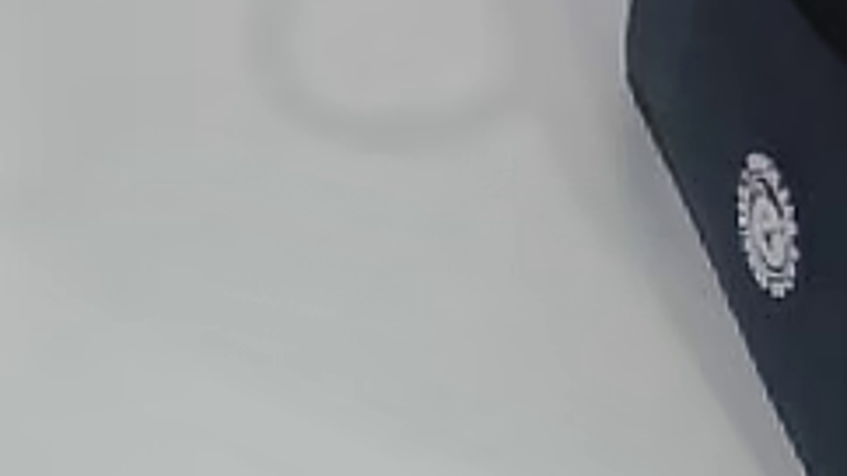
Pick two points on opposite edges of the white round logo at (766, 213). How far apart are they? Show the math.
Real size ≈ 3.4 cm
Endpoints: (760, 155), (775, 294)
Size in the image = √((775 - 760)² + (294 - 155)²) = 140 px
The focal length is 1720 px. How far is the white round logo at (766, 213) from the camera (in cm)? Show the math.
Depth = focal length × real size / size in the image = 1720 × 3.4 / 140 = 41.8 cm
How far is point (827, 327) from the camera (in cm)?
39.3
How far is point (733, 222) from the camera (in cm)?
44.2
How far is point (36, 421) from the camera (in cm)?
45.7
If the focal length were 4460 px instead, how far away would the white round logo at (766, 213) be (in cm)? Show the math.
Depth = focal length × real size / size in the image = 4460 × 3.4 / 140 = 108.3 cm
